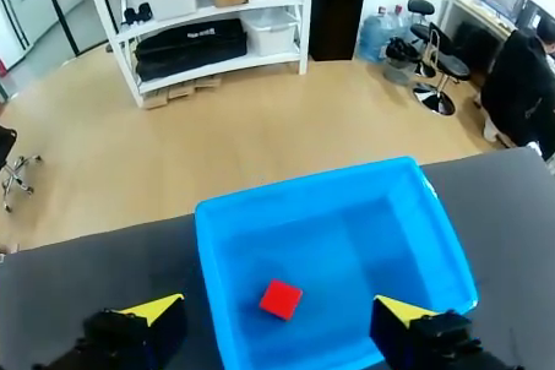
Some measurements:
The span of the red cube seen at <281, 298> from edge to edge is 3 cm.
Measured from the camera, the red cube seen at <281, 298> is 22 cm away.
